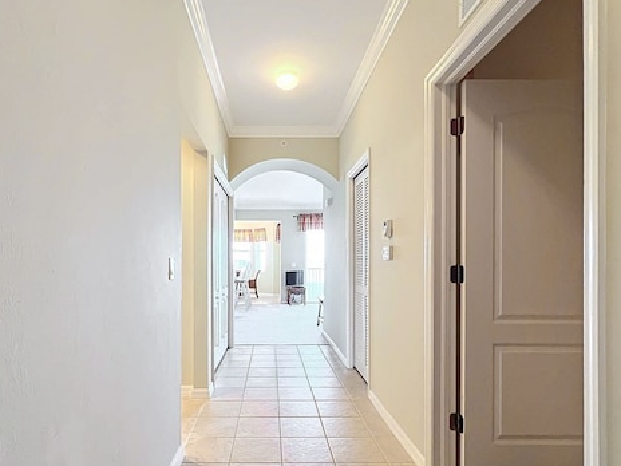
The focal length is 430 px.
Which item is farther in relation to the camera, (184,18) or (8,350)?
(184,18)

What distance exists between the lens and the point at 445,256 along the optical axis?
219 centimetres

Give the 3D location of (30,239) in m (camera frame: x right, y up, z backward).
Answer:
(-0.61, -0.01, -0.89)

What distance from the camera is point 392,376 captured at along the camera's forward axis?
2.88 meters

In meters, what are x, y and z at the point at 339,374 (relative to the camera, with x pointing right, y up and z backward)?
(0.28, -1.42, -4.28)

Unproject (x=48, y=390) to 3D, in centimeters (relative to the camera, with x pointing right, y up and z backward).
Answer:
(-62, -37, -94)

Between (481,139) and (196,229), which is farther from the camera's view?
(196,229)

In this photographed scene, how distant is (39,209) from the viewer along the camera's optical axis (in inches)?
36.5

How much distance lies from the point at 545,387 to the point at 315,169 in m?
3.67

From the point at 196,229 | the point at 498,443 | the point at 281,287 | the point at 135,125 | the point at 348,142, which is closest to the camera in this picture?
the point at 135,125

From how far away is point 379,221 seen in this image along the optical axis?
3.32m

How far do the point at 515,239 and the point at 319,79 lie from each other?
7.71 ft

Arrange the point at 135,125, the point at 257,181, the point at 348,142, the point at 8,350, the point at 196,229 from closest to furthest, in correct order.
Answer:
the point at 8,350 → the point at 135,125 → the point at 196,229 → the point at 348,142 → the point at 257,181

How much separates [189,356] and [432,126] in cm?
253

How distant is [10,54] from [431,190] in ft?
6.02

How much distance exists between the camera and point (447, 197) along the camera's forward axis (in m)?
2.21

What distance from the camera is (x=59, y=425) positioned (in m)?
0.99

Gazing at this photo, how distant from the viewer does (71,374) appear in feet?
3.47

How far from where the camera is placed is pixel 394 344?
9.41 ft

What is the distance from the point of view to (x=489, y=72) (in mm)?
2456

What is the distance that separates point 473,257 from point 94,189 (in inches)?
67.4

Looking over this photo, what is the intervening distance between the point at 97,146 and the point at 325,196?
195 inches
